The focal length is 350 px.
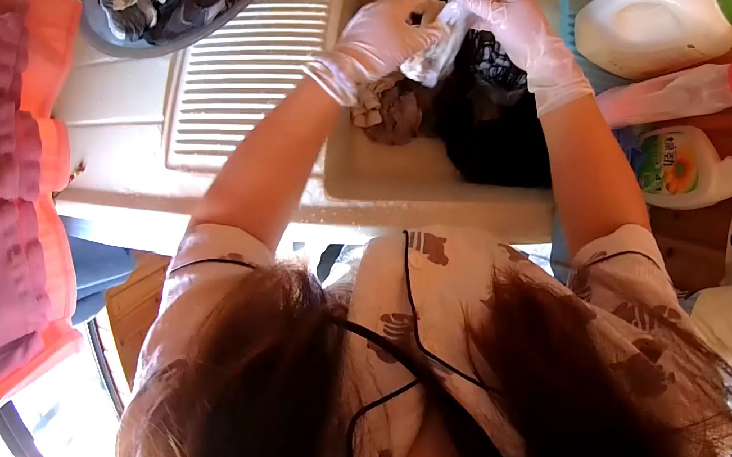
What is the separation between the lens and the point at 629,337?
17.4 cm

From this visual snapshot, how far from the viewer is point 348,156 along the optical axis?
2.024 ft

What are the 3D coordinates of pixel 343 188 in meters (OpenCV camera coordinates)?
(-0.040, -0.072, 0.624)

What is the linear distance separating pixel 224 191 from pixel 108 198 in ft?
0.982

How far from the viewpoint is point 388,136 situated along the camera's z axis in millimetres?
596

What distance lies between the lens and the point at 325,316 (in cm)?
20.4

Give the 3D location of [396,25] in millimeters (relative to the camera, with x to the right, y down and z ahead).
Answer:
(26, -198, 297)

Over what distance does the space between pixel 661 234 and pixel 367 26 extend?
528 mm

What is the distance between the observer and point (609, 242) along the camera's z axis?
0.258 meters

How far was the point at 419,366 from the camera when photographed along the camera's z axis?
18.6 centimetres

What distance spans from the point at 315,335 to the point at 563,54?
31.3cm

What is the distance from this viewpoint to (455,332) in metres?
0.220

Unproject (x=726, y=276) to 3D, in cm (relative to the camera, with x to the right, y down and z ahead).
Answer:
(43.6, 8.5, 24.7)

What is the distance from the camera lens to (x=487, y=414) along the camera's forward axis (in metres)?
0.149

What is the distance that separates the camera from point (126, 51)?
12.87 inches
